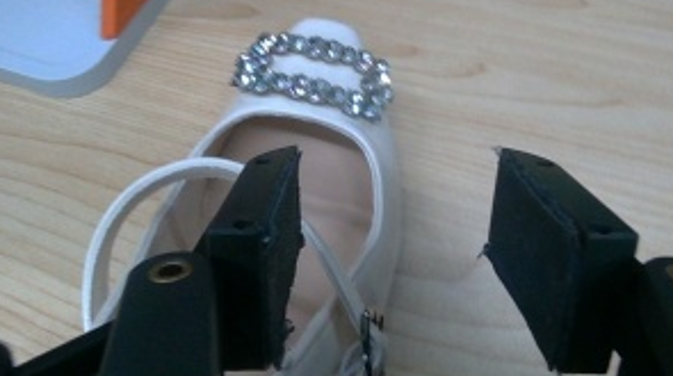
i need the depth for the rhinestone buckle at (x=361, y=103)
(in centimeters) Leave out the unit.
17.2
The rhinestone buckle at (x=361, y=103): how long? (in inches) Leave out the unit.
2.2
